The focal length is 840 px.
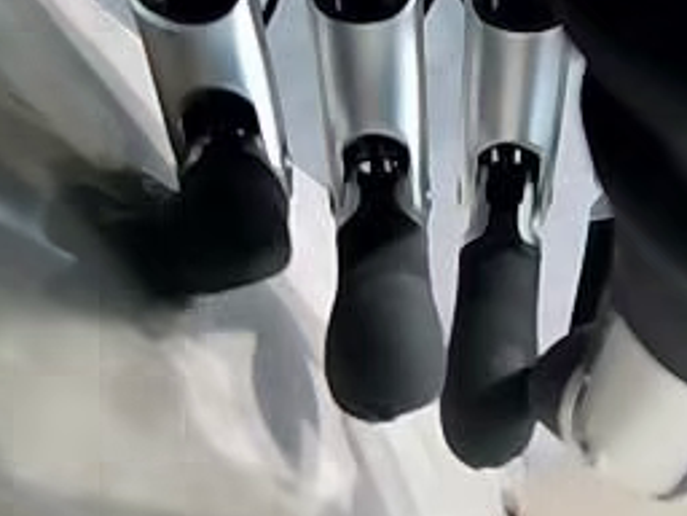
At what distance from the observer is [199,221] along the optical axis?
11.7cm

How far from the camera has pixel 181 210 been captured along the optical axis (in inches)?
4.67

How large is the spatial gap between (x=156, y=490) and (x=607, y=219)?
0.236 ft

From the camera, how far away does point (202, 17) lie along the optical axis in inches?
4.53

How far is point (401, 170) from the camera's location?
0.450 feet

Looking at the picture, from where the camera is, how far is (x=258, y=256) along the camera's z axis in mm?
119

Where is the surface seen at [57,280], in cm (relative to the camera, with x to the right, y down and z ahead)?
(-2.7, 0.2, 8.6)

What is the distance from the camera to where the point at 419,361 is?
12.1cm

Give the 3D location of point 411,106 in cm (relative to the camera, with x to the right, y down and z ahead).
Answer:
(1.1, -2.4, 13.6)

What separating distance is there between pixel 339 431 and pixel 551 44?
0.234ft

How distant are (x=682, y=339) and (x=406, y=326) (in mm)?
57

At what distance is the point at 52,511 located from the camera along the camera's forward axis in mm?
65

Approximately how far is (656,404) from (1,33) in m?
0.089

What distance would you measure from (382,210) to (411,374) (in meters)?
0.028

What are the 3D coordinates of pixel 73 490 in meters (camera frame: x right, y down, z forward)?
(-0.021, 0.018, 0.068)

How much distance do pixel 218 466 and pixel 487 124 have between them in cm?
6.6

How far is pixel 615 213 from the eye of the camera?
0.065m

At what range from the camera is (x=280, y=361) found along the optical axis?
134 mm
